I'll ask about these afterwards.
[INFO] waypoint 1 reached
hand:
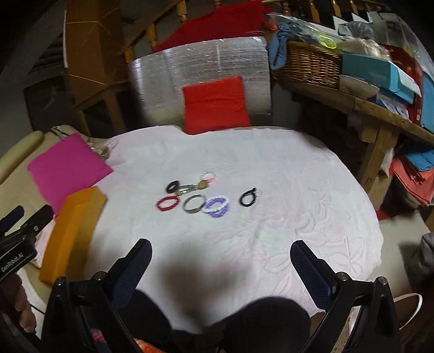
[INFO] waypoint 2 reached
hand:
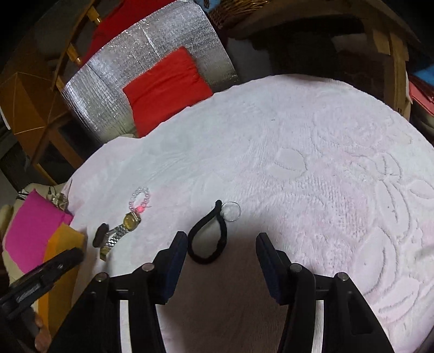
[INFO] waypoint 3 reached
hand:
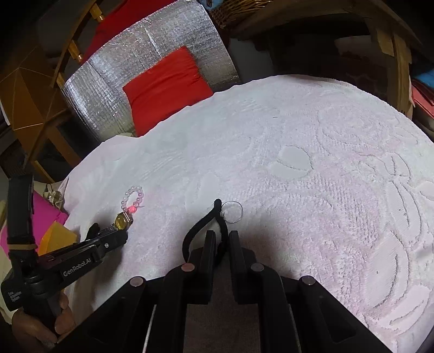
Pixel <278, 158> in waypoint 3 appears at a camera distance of 0.169 m.
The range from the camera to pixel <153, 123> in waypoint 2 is 0.665 m.
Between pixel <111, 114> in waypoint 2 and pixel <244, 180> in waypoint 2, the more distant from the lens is pixel <111, 114> in waypoint 2.
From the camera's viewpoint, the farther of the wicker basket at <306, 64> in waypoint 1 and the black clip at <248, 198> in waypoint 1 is the wicker basket.
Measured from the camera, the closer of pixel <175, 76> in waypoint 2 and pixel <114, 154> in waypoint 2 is pixel <114, 154> in waypoint 2.
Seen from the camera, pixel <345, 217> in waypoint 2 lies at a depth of 0.110 m.
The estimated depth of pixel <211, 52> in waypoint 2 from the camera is 0.663 m.
